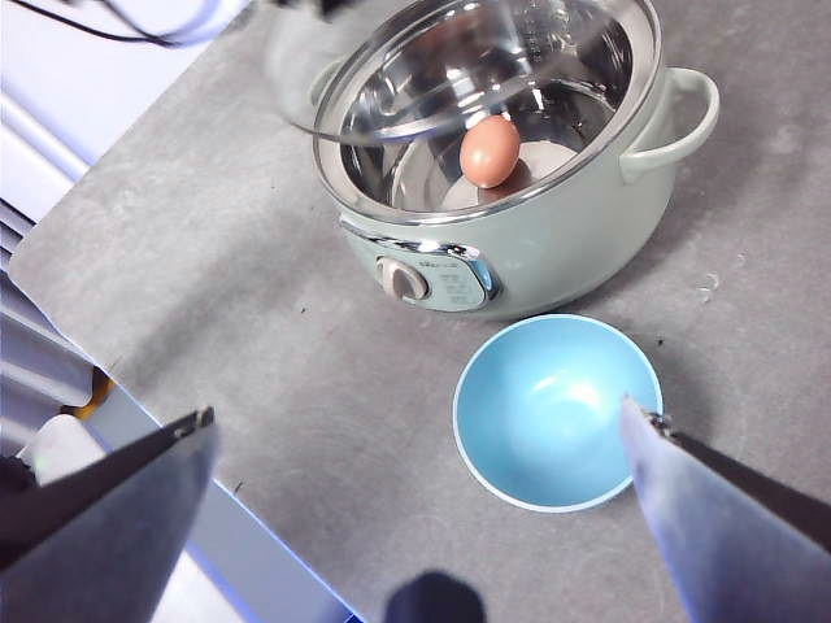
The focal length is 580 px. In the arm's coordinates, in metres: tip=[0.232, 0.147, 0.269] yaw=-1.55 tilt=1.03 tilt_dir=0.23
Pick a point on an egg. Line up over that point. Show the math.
Egg: at (488, 155)
Where the gripper would land: (566, 612)
Offset right in the picture ≈ -0.006 m
Offset up in the picture ≈ 0.282 m
Picture right, in the arm's axes = (cos(yaw), sin(yaw)) = (cos(-1.55), sin(-1.55)) = (0.021, -1.000)
Picture up, in the arm's axes = (-sin(yaw), cos(yaw)) = (1.000, 0.021)
Move = offset right * picture right + offset up * picture up = -0.006 * (0.021, -1.000) + 0.282 * (1.000, 0.021) = (0.282, 0.012) m
Goal = tip + move = (0.232, 0.147) + (0.282, 0.012) = (0.514, 0.159) m
Distance to move = sqrt(0.282^2 + 0.012^2) = 0.282 m
Lined up to begin with (within 0.02 m)? 0.282 >= 0.02, so no
